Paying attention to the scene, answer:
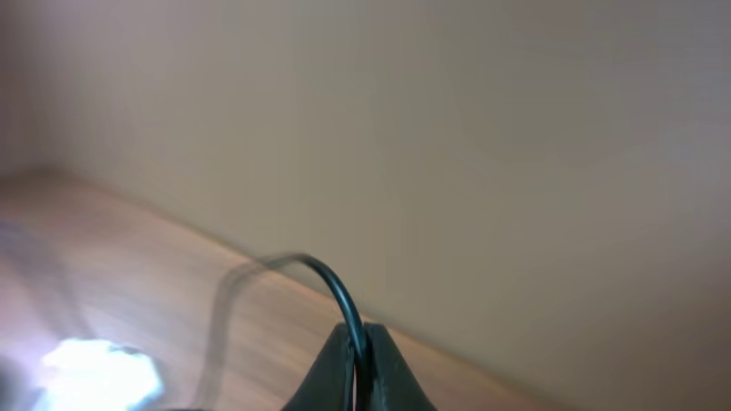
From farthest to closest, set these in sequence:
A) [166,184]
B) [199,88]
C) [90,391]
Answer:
[166,184]
[199,88]
[90,391]

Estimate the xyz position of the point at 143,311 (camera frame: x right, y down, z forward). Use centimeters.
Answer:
(-38.8, 18.9, 65.2)

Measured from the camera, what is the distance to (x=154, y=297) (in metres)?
0.68

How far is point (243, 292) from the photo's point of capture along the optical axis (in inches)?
29.18

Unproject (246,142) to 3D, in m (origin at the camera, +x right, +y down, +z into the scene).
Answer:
(-0.208, -0.112, 0.666)

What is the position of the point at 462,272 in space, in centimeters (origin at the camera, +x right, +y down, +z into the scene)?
(17.4, 11.8, 64.5)

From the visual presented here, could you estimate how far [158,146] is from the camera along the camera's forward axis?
740mm

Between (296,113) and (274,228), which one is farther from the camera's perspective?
(274,228)

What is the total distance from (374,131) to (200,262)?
0.47 meters

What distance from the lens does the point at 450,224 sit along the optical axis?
2.005ft

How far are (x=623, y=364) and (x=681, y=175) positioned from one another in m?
0.35

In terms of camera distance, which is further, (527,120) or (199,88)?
(199,88)

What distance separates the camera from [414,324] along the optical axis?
0.74 m

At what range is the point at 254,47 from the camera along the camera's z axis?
22.83 inches

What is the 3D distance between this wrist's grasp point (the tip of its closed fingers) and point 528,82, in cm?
48.9

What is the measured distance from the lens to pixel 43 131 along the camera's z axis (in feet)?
2.71

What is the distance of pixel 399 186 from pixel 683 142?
0.38 meters

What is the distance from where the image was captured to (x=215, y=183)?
0.74 metres

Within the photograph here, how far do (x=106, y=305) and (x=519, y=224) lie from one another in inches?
27.94

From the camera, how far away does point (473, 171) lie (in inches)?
22.01

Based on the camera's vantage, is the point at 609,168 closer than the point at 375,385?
No

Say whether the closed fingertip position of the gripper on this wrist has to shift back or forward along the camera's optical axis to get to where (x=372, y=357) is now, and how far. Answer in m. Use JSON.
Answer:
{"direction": "back", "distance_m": 0.019}

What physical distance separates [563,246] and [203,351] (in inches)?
23.86

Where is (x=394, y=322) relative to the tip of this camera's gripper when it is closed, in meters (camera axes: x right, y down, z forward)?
(0.067, 0.205, 0.657)

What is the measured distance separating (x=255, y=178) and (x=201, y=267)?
23.5cm

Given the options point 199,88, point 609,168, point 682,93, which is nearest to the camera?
point 682,93

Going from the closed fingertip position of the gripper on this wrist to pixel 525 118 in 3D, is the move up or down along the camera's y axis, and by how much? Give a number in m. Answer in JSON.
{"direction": "up", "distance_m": 0.153}
